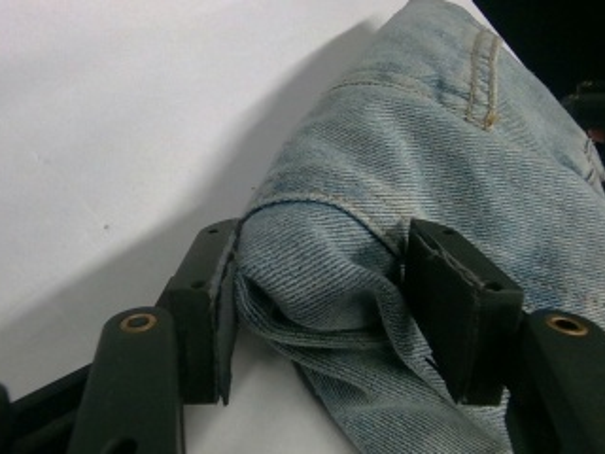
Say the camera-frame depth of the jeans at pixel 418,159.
roughly 10.2 centimeters
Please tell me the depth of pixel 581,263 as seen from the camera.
roughly 10.9 centimeters
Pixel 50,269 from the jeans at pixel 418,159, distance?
roughly 9.1 centimeters
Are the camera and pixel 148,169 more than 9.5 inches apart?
no
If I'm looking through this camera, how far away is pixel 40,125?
roughly 10.2 centimeters
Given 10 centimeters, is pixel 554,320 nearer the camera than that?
yes
